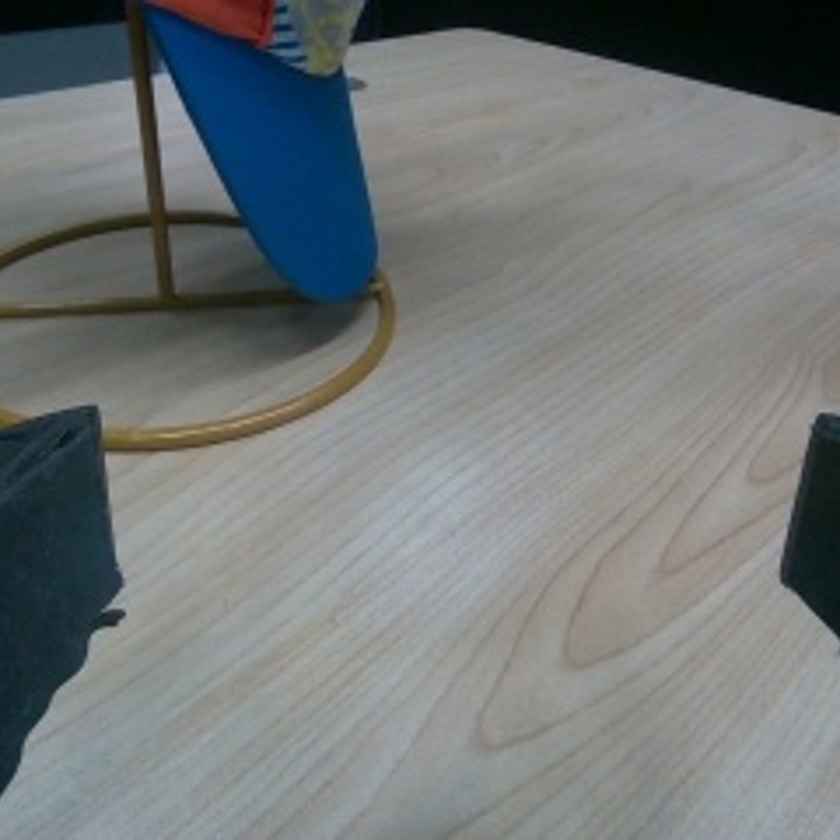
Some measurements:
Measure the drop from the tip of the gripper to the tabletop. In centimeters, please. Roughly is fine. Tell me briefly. The tips are 6 cm up.
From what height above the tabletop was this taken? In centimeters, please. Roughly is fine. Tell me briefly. The camera is at 14 cm.
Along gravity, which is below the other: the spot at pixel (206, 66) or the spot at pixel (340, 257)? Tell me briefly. The spot at pixel (340, 257) is lower.
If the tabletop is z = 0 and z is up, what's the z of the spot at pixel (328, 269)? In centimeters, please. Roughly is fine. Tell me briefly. It's 3 cm up.
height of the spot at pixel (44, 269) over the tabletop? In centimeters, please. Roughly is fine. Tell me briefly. Its height is 0 cm.
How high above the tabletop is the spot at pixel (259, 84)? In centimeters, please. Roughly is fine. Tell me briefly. Its height is 8 cm.
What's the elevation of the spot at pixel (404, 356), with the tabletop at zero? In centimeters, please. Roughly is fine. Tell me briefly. It's 0 cm up.
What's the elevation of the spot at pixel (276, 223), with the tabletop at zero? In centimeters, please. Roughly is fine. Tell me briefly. Its height is 5 cm.
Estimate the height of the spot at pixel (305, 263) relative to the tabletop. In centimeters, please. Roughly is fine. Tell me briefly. It's 4 cm up.
